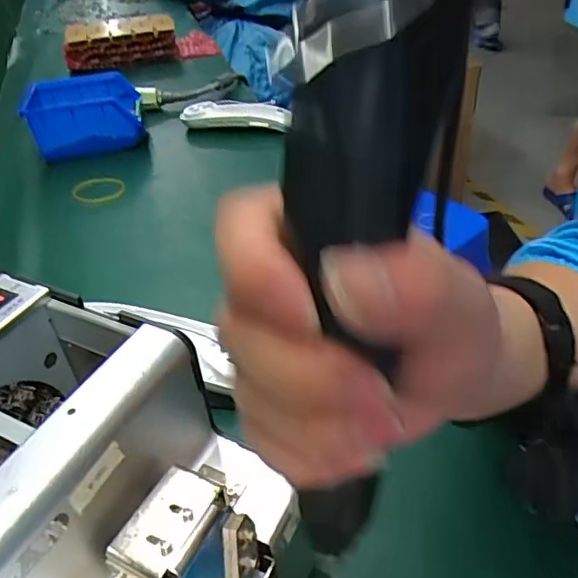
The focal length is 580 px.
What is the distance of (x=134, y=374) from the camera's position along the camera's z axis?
23.4 centimetres

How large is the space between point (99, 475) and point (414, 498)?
0.168 metres

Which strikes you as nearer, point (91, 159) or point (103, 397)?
point (103, 397)

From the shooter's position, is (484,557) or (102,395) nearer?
(102,395)

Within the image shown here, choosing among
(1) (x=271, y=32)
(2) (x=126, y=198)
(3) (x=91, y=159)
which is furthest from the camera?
(1) (x=271, y=32)

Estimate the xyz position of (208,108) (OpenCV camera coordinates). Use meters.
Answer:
(-0.108, -0.241, 0.770)

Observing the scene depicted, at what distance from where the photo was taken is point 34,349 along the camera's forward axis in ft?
0.933

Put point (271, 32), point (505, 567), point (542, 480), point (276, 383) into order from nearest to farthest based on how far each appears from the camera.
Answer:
point (276, 383) → point (542, 480) → point (505, 567) → point (271, 32)

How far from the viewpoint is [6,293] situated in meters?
0.279

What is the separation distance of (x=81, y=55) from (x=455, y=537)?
0.973 metres

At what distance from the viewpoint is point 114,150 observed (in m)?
0.725

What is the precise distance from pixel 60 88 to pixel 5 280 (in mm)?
549

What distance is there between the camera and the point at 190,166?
27.59 inches

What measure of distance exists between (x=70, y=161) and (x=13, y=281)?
0.480 metres

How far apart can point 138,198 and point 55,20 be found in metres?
0.941

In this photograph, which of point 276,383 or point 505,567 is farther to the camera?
point 505,567

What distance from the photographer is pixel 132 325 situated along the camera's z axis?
0.862 feet

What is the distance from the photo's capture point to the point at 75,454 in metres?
0.205

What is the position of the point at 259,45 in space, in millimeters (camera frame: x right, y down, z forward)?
(-74, -608, 1436)

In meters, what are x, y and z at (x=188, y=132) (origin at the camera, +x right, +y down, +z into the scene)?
(-0.135, -0.210, 0.771)

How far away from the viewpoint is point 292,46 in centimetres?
147.1

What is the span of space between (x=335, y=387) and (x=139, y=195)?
1.823 feet

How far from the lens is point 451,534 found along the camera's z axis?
0.298 m
